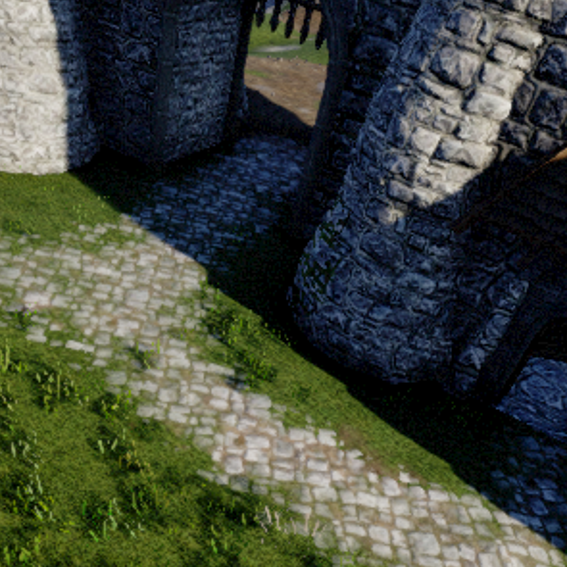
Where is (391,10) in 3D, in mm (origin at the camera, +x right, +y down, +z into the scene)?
(2315, -5812, 14526)

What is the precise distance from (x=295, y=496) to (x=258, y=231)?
29.9ft

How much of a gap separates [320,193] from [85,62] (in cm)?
767

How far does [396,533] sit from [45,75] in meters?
14.0

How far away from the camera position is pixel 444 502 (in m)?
10.4

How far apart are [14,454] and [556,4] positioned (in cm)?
1079

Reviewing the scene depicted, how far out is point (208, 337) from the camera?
12884mm

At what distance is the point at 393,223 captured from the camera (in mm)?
11895

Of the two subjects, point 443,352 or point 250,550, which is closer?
point 250,550

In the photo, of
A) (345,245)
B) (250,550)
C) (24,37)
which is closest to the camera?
(250,550)

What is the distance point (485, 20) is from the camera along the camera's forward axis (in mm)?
10429

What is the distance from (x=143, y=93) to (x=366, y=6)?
275 inches

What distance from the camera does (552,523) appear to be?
413 inches

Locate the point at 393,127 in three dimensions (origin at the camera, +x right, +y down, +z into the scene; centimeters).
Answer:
(190, -263, 1140)

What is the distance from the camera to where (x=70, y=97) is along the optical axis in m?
17.4

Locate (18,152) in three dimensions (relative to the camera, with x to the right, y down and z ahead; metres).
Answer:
(-7.12, -3.36, 16.83)

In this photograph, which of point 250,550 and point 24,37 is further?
point 24,37

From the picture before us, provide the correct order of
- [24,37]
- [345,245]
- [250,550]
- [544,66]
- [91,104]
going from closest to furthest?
[250,550], [544,66], [345,245], [24,37], [91,104]

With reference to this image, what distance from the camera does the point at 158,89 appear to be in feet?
58.7

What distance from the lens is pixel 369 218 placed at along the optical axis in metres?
12.1

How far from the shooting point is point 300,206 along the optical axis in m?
17.1

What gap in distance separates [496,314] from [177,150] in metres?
11.9

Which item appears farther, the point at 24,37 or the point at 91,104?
the point at 91,104
